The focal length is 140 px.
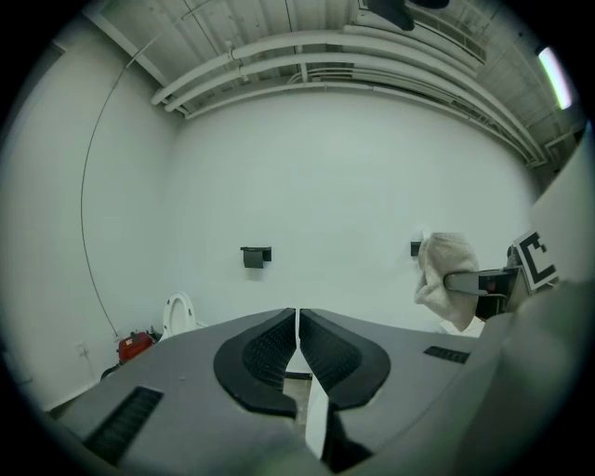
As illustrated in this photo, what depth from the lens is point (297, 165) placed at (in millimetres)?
990

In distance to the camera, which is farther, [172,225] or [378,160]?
[172,225]

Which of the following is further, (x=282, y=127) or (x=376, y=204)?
(x=282, y=127)

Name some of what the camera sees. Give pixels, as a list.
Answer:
- cloth [444,278]

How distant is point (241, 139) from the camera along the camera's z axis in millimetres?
1061

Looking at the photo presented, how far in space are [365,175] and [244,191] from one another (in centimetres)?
92.9

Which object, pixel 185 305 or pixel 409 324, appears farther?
pixel 409 324

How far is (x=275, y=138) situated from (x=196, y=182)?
2.741 ft

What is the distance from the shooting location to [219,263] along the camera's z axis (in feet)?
3.48

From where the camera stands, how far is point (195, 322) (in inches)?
26.87

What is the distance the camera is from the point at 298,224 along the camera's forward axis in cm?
98.3

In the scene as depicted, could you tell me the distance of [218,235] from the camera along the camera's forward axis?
42.06 inches

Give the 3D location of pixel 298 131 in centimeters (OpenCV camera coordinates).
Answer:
(1.6, -87.3, 99.3)

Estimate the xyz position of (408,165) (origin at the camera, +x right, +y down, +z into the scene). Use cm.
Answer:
(89.5, -58.5, 87.8)

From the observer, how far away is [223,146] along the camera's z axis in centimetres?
108.5

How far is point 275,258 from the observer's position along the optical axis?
100.1 cm

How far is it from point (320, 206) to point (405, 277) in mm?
834

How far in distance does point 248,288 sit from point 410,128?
1970 millimetres
